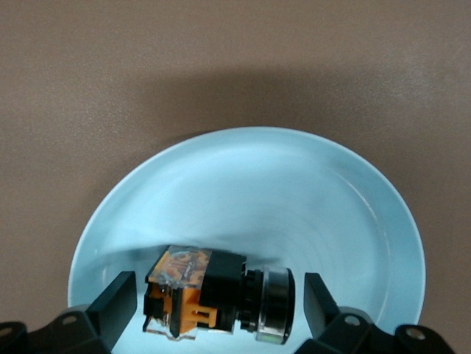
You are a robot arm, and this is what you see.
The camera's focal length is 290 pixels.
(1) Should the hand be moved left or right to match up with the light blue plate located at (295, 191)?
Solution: Right.
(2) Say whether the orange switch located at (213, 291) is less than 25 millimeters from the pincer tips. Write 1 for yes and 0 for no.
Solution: 0
